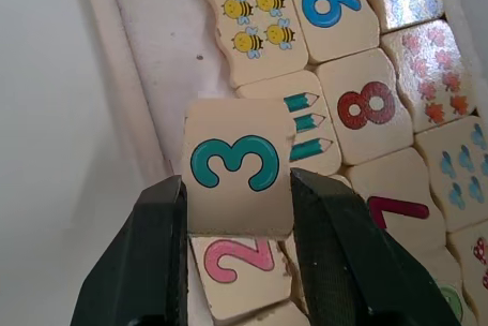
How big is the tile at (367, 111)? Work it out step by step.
True size ≈ 3.5 cm
Endpoints: (350, 56), (381, 154)
Apparent size = √((381 − 350)² + (154 − 56)²) = 103 px
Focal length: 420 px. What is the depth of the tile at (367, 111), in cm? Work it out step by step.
Depth = focal length × true size / apparent size = 420 × 3.5 / 103 = 14.3 cm
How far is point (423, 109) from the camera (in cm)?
14.4
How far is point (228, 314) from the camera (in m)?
0.128
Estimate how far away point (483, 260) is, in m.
0.143
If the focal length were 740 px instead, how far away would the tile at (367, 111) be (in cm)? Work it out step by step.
Depth = focal length × true size / apparent size = 740 × 3.5 / 103 = 25.1 cm
